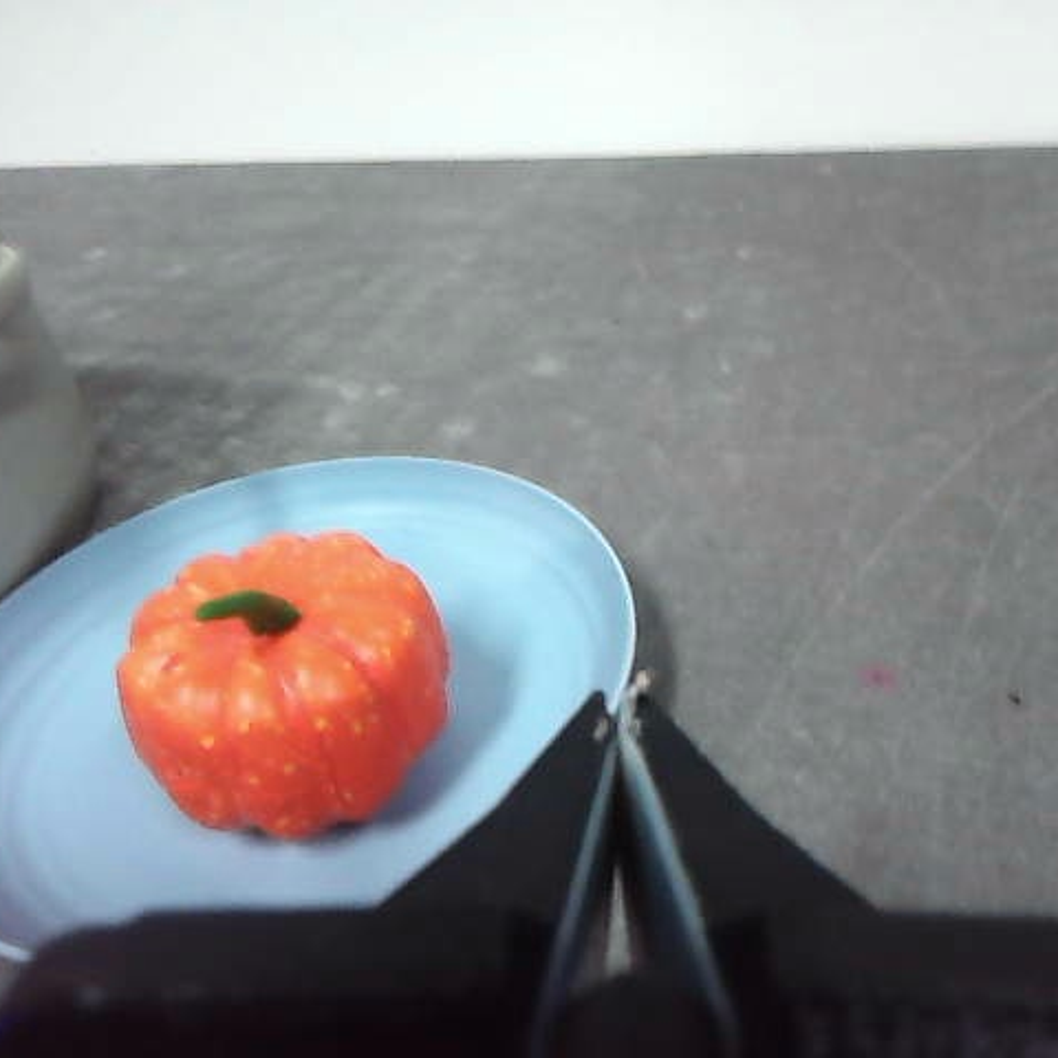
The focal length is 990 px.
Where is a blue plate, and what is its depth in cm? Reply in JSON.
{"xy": [36, 825], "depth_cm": 26.2}
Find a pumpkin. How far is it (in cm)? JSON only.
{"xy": [281, 677], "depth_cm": 23.1}
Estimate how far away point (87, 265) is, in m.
0.630
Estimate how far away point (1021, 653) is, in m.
0.290
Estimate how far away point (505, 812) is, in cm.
9.4
